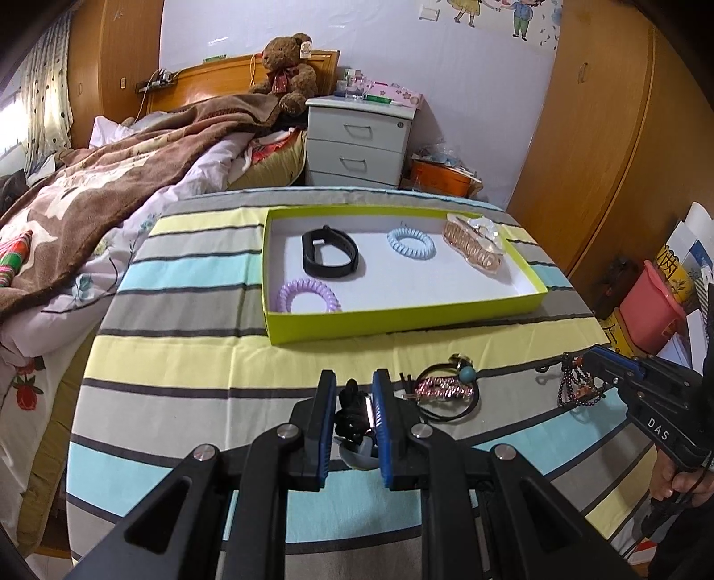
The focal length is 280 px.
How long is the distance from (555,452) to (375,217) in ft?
0.99

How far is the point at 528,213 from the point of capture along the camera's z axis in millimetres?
1014

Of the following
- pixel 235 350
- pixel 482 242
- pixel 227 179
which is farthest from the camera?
pixel 227 179

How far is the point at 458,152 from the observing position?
1.20 metres

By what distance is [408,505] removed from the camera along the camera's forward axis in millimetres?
132

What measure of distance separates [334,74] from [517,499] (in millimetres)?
1518

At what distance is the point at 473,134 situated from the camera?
3.625ft

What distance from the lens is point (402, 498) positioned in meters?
0.14

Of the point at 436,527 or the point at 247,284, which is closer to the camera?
the point at 436,527

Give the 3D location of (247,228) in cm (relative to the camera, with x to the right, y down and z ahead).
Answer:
(-12.4, -9.3, 29.8)

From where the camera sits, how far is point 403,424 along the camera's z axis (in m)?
0.08

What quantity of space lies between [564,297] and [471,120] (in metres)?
1.25

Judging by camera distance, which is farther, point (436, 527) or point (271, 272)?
point (271, 272)

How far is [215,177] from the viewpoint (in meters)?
0.56

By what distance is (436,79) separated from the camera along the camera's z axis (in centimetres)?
95.7

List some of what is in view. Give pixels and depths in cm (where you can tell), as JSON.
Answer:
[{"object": "purple coil tie", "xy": [307, 296]}, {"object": "black band", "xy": [329, 251]}, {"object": "blue coil tie", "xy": [411, 243]}, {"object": "pink sparkly clip", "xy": [443, 393], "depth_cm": 17.6}, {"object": "striped counter", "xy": [178, 357], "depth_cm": 17.8}, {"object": "small black hair tie", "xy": [350, 412]}]

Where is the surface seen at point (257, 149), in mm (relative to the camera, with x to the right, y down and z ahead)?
(-333, -548, 801)

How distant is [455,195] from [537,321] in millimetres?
1096
